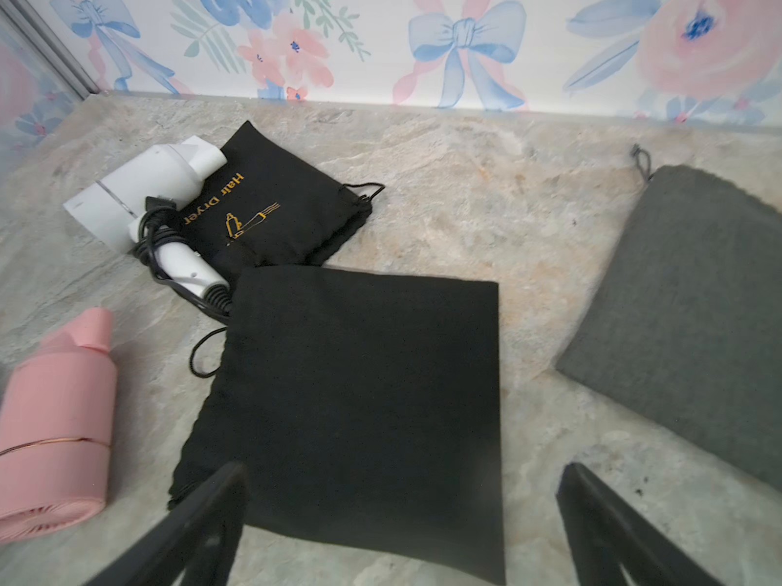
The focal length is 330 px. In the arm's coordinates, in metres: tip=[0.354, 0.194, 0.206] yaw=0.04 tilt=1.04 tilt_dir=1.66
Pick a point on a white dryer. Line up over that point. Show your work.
White dryer: at (137, 193)
Spot straight below the gripper: (429, 505)
Gap right in the picture ≈ -0.323 m
Gap up in the picture ≈ 0.282 m
Picture right, in the arm's axes = (cos(yaw), sin(yaw)) = (cos(0.04), sin(0.04)) = (0.999, 0.040)
Picture up, in the arm's axes = (-sin(yaw), cos(yaw)) = (-0.040, 0.999)
Move = gap right * picture right + gap up * picture up = -0.323 * (0.999, 0.040) + 0.282 * (-0.040, 0.999) = (-0.334, 0.269) m
Goal = tip + move = (0.354, 0.194) + (-0.334, 0.269) = (0.020, 0.463) m
Length of the move = sqrt((-0.334)^2 + 0.269^2) = 0.429 m
Lined up already (within 0.02 m)? 0.429 >= 0.02, so no
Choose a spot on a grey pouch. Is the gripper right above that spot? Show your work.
Grey pouch: at (751, 355)
Spot straight below the gripper: (429, 505)
Gap right in the picture ≈ 0.268 m
Gap up in the picture ≈ 0.099 m
Picture right, in the arm's axes = (cos(yaw), sin(yaw)) = (cos(0.04), sin(0.04)) = (0.999, 0.040)
Picture up, in the arm's axes = (-sin(yaw), cos(yaw)) = (-0.040, 0.999)
Move = gap right * picture right + gap up * picture up = 0.268 * (0.999, 0.040) + 0.099 * (-0.040, 0.999) = (0.264, 0.110) m
Goal = tip + move = (0.354, 0.194) + (0.264, 0.110) = (0.618, 0.304) m
Length of the move = sqrt(0.264^2 + 0.110^2) = 0.286 m
Lined up (within 0.02 m)? 0.286 >= 0.02, so no
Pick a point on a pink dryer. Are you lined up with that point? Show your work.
Pink dryer: at (55, 430)
Spot straight below the gripper: (429, 505)
Gap right in the picture ≈ -0.287 m
Gap up in the picture ≈ 0.044 m
Picture right, in the arm's axes = (cos(yaw), sin(yaw)) = (cos(0.04), sin(0.04)) = (0.999, 0.040)
Picture up, in the arm's axes = (-sin(yaw), cos(yaw)) = (-0.040, 0.999)
Move = gap right * picture right + gap up * picture up = -0.287 * (0.999, 0.040) + 0.044 * (-0.040, 0.999) = (-0.288, 0.032) m
Goal = tip + move = (0.354, 0.194) + (-0.288, 0.032) = (0.066, 0.226) m
Length of the move = sqrt((-0.288)^2 + 0.032^2) = 0.290 m
Lined up (within 0.02 m)? 0.290 >= 0.02, so no
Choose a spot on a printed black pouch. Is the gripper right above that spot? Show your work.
Printed black pouch: at (290, 212)
Spot straight below the gripper: (429, 505)
Gap right in the picture ≈ -0.164 m
Gap up in the picture ≈ 0.288 m
Picture right, in the arm's axes = (cos(yaw), sin(yaw)) = (cos(0.04), sin(0.04)) = (0.999, 0.040)
Picture up, in the arm's axes = (-sin(yaw), cos(yaw)) = (-0.040, 0.999)
Move = gap right * picture right + gap up * picture up = -0.164 * (0.999, 0.040) + 0.288 * (-0.040, 0.999) = (-0.175, 0.281) m
Goal = tip + move = (0.354, 0.194) + (-0.175, 0.281) = (0.179, 0.475) m
Length of the move = sqrt((-0.175)^2 + 0.281^2) = 0.331 m
Lined up (within 0.02 m)? 0.331 >= 0.02, so no
